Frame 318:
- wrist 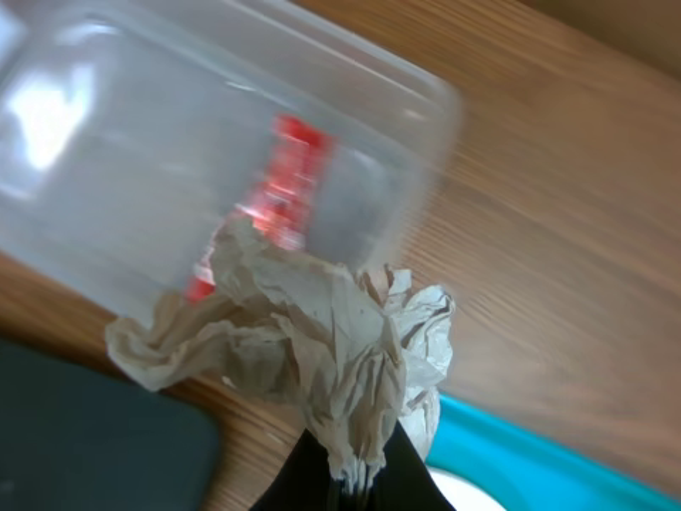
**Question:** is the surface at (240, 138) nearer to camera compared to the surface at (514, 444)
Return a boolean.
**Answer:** False

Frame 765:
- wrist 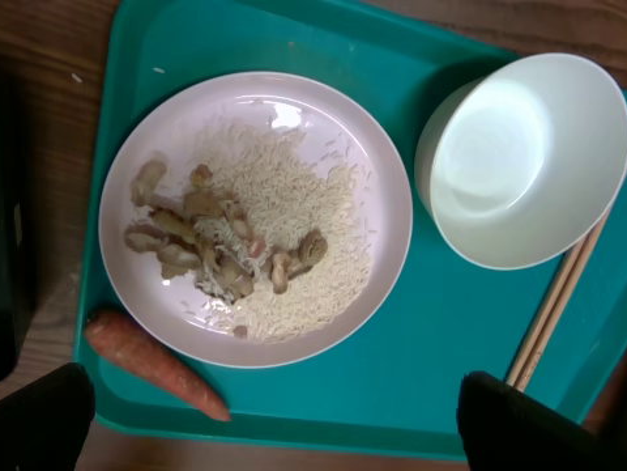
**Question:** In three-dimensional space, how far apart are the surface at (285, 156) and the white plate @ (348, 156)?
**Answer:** Approx. 37 mm.

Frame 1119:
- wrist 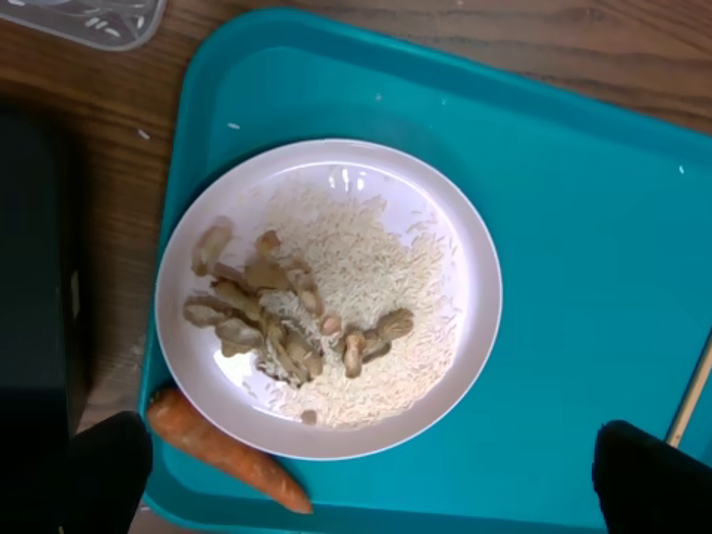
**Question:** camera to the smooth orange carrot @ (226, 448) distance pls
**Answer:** Approx. 274 mm.

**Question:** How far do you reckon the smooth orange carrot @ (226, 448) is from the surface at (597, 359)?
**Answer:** Approx. 241 mm.

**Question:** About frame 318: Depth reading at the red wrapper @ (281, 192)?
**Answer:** Approx. 312 mm.

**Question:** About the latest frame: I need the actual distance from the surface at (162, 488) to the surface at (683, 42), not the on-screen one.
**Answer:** Approx. 398 mm.

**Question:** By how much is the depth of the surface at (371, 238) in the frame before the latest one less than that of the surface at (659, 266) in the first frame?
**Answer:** 54 mm.

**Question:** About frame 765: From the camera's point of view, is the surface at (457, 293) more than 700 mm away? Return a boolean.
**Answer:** False

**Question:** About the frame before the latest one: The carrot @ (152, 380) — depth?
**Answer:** Approx. 268 mm.

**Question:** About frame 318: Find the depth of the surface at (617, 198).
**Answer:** Approx. 344 mm.

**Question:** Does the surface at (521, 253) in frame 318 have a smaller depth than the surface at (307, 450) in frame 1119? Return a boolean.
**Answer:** False

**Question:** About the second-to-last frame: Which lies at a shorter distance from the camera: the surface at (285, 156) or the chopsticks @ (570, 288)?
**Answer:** The surface at (285, 156).

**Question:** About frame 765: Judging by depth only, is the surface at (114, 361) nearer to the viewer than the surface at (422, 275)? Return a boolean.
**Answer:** True

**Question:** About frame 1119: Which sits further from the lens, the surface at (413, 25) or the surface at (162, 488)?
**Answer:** The surface at (162, 488).

